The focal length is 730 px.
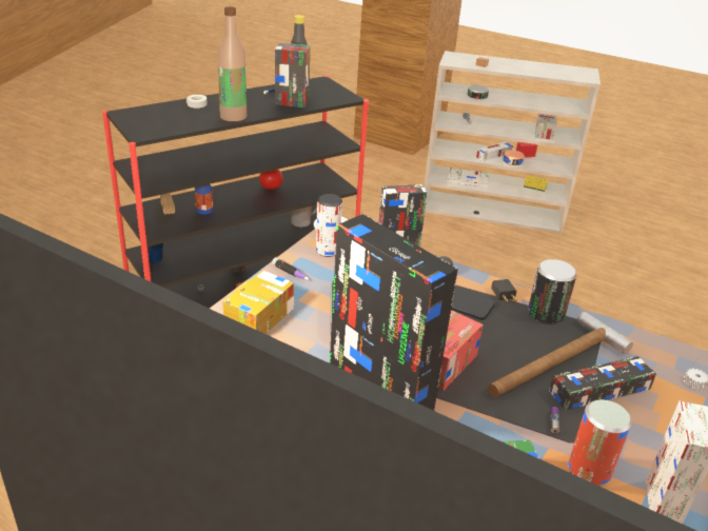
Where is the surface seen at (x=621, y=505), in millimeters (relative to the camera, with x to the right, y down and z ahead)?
(187, 168, 521)

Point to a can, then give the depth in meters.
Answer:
(600, 441), 1.084 meters

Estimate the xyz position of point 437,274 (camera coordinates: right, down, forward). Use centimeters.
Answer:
(12.1, 1.3, 106.4)

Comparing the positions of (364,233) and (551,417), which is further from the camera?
(551,417)

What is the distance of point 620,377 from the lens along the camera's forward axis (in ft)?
4.221

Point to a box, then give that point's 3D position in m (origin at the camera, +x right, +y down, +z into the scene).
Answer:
(390, 310), at (0.056, 0.069, 1.140)

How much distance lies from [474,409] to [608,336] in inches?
13.31

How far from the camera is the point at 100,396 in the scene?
2.709ft

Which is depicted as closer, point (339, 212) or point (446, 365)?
point (446, 365)

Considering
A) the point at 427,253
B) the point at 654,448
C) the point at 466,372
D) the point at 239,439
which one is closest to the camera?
the point at 239,439

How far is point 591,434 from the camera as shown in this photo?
1088mm

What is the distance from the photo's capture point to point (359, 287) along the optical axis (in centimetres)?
117.9

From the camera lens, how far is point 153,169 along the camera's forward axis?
2120 millimetres

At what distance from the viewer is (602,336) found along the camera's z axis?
4.627 feet

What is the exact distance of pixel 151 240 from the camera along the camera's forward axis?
2.085 meters

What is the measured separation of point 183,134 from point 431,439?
1.563m

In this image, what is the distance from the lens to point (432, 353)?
1.144 m

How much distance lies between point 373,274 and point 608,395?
483mm

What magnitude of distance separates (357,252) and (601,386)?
485mm
